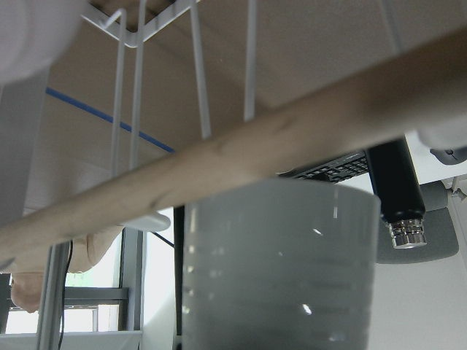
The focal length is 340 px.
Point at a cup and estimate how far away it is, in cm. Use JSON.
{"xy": [281, 249], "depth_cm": 10.4}
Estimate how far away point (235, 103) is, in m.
0.354
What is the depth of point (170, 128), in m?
0.393
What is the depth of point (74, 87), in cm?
31.2
